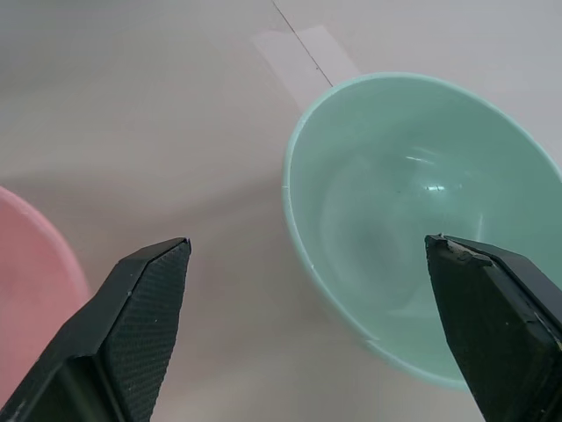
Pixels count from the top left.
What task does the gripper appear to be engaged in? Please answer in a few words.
Possibly picking up or arranging bowls

Give the depth of the green bowl @ x=413, y=221 relative to the camera. Answer in a sentence.
Its depth is about 18.7 centimetres.

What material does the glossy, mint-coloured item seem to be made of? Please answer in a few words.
Apparently smooth plastic

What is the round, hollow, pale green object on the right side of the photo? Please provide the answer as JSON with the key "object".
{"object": "bowl"}

Estimate the distance from the camera to point x=111, y=181. Tell me briefly.
17.6 centimetres.

I want the one farther from the camera, point x=16, y=322 or point x=526, y=136. Answer in a sentence.
It would be point x=526, y=136.

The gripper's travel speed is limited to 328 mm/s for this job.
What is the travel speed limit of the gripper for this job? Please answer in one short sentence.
The gripper's travel speed limit is 328 mm/s.

Which is nearest the camera out of point x=270, y=91 and point x=456, y=226? Answer in a sentence.
Point x=456, y=226 is closer to the camera.

